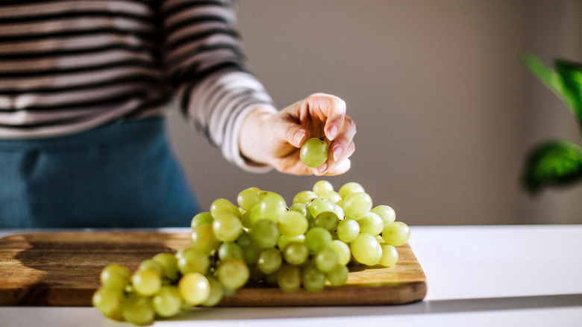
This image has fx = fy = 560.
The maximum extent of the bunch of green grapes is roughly 9.4 in.
